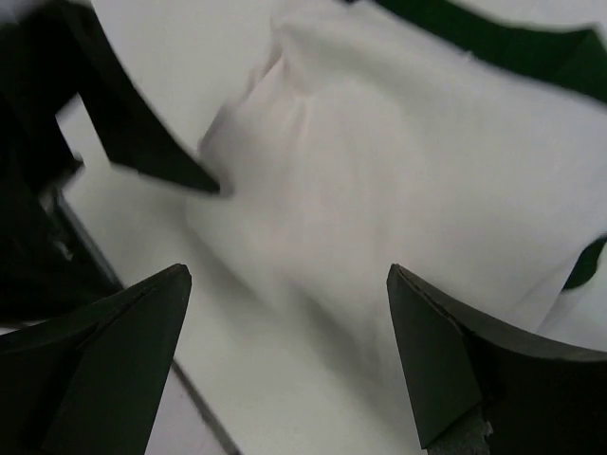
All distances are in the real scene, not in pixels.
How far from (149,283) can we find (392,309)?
89mm

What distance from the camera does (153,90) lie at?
1.251 ft

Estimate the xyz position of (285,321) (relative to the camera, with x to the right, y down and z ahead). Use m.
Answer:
(-0.014, 0.069, 0.289)

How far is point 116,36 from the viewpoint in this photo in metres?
0.421

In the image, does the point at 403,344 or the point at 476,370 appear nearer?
the point at 476,370

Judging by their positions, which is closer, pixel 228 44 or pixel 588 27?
pixel 588 27

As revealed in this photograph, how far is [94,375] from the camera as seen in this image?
82mm

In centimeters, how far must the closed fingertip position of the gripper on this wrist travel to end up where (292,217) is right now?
13.2

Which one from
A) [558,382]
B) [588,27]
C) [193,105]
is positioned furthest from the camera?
[193,105]

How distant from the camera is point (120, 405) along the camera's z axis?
95mm

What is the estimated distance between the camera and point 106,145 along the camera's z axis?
0.231 metres

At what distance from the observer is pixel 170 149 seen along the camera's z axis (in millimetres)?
221

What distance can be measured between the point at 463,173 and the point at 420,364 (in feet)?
0.435

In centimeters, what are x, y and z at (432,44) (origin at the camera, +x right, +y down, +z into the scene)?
(7.5, -10.9, 21.3)

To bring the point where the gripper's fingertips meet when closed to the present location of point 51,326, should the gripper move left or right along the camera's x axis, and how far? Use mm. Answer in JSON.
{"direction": "left", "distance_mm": 52}

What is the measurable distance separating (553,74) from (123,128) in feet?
0.766

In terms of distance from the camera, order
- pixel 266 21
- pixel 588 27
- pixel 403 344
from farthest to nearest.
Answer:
pixel 266 21, pixel 588 27, pixel 403 344

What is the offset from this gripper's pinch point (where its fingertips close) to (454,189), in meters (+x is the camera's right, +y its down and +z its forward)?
(0.092, -0.042, 0.061)

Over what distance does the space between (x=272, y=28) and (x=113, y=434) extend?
0.926 ft

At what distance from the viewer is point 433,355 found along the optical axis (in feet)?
0.326

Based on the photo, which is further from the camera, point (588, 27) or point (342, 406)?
point (342, 406)

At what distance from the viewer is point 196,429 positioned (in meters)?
0.349

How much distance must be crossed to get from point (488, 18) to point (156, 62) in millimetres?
313

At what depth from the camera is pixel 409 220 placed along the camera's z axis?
0.226 meters

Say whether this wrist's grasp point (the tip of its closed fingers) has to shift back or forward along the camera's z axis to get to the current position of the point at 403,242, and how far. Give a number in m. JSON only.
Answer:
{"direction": "forward", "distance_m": 0.079}

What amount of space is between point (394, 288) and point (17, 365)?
11.7 cm

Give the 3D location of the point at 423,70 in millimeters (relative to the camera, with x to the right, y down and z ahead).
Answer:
(68, -93, 211)
